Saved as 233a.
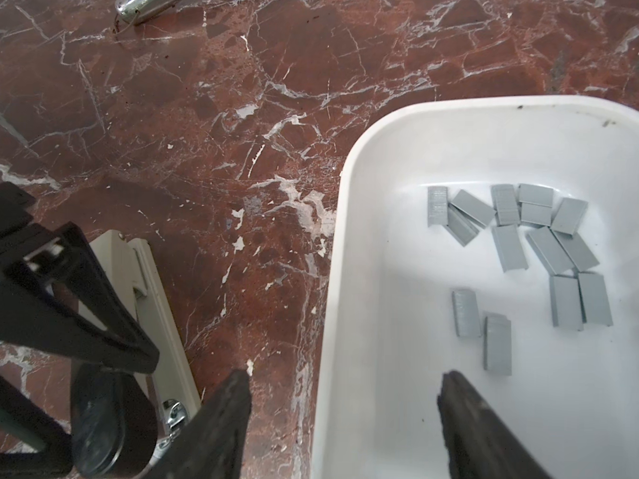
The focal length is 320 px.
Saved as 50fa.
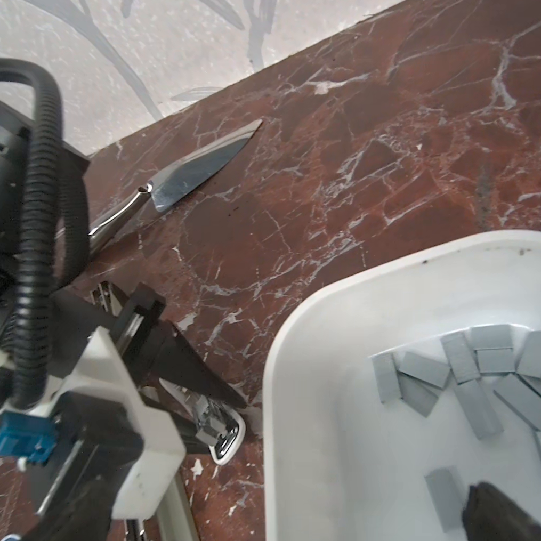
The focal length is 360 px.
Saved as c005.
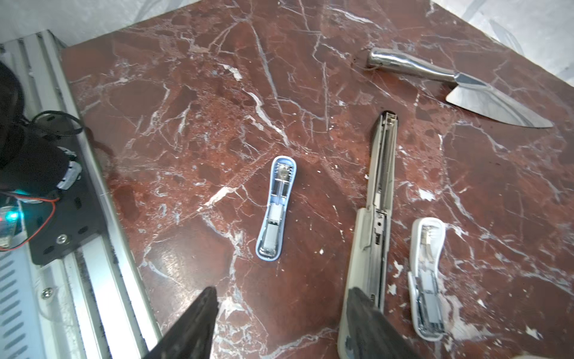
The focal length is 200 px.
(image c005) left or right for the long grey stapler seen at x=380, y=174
right

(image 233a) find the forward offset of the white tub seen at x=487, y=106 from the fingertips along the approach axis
approximately 116 millimetres

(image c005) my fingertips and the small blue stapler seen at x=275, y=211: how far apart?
approximately 144 millimetres

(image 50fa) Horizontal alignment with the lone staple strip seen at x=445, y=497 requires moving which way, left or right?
right

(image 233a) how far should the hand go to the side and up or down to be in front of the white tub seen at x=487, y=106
right 83 millimetres, then up 53 millimetres

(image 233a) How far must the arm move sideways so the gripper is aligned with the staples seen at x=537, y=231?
right 123 millimetres

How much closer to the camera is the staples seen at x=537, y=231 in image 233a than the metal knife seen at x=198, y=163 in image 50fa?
239 millimetres

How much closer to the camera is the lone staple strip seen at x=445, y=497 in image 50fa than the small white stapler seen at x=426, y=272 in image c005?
35 millimetres

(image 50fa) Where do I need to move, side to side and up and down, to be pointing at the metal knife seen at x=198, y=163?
left 96 millimetres, then up 21 millimetres

